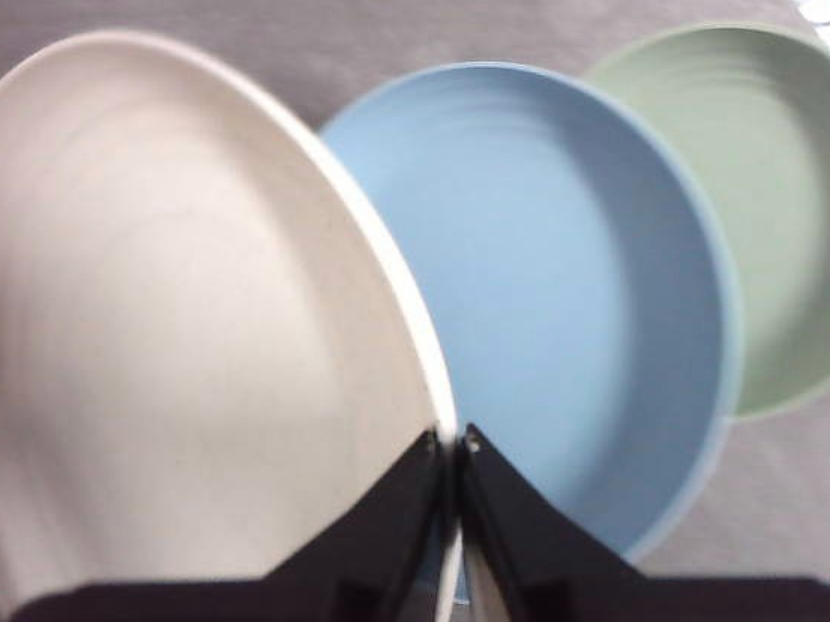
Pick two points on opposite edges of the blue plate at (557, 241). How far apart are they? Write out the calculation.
Real size ≈ 17.3 cm
Edges: (463, 64), (679, 514)
Size in the image = √((679 - 463)² + (514 - 64)²) = 499 px
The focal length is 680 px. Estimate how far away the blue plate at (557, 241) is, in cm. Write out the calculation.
Depth = focal length × real size / size in the image = 680 × 17.3 / 499 = 23.6 cm
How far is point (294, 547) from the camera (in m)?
0.165
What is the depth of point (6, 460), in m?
0.212
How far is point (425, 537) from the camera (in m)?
0.098
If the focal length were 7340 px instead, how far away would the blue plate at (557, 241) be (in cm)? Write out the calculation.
Depth = focal length × real size / size in the image = 7340 × 17.3 / 499 = 254.5 cm
